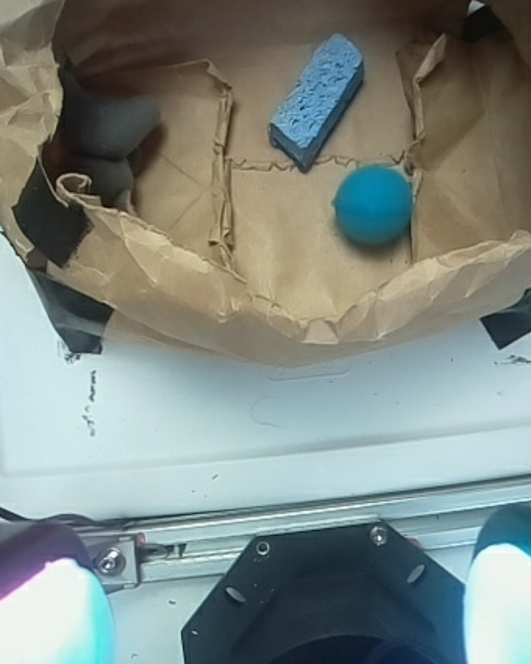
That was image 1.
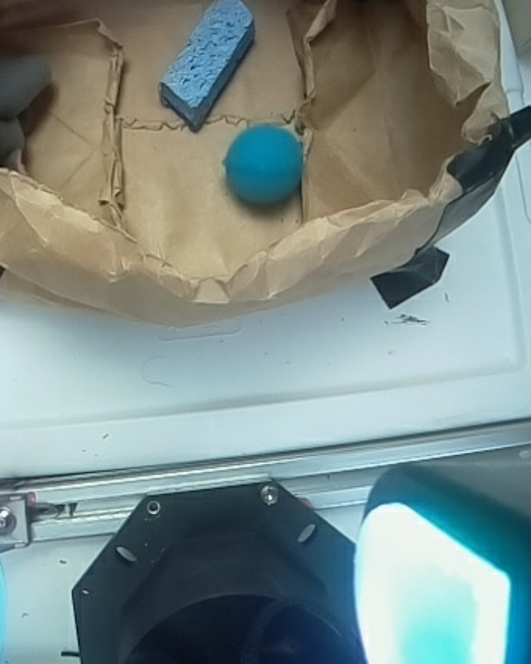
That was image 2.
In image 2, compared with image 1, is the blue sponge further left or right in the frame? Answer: left
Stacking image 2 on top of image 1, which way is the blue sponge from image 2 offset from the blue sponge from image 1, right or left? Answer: left
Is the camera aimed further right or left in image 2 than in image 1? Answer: right
